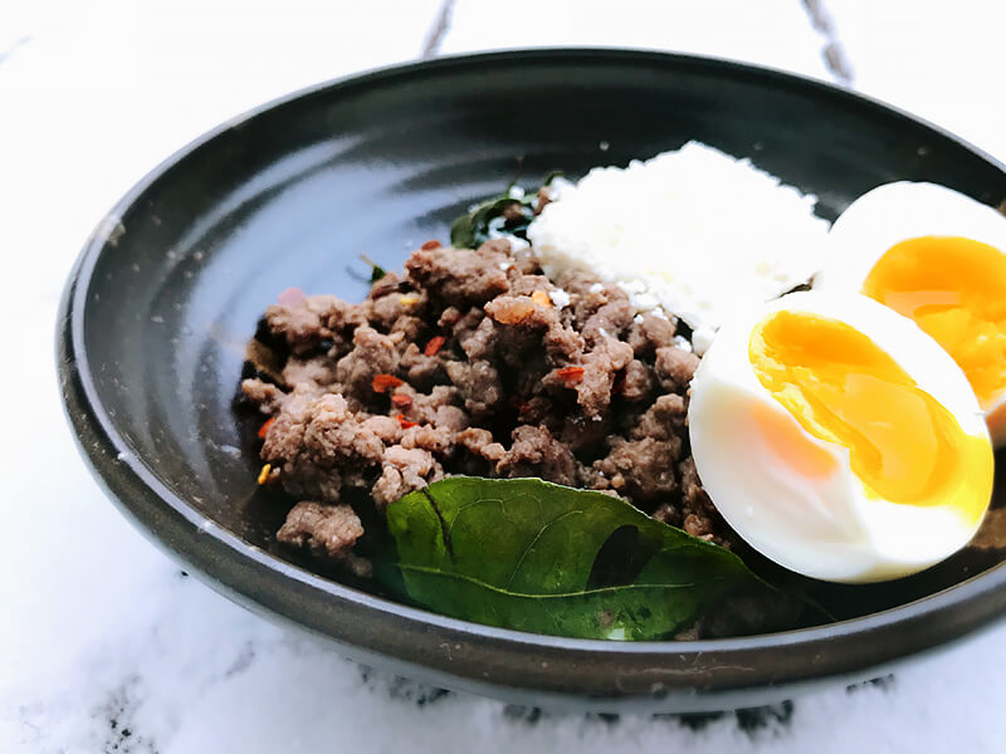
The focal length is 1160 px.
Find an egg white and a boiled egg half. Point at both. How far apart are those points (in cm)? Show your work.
Egg white: at (836, 499), depth ≈ 18.2 cm
Boiled egg half: at (839, 437), depth ≈ 18.7 cm
Difference in the image plane ≈ 1.0 cm
Depth difference = 18.7 - 18.2 = 0.5 cm
Distance = sqrt(difference in the image plane^2 + depth difference^2) = sqrt(1.0^2 + 0.5^2) = 1.1 cm
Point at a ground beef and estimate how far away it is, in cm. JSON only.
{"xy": [474, 392], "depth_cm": 21.8}
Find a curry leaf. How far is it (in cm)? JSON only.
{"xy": [552, 559], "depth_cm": 19.0}
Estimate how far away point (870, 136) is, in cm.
27.8
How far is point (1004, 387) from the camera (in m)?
0.22
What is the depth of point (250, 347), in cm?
24.3
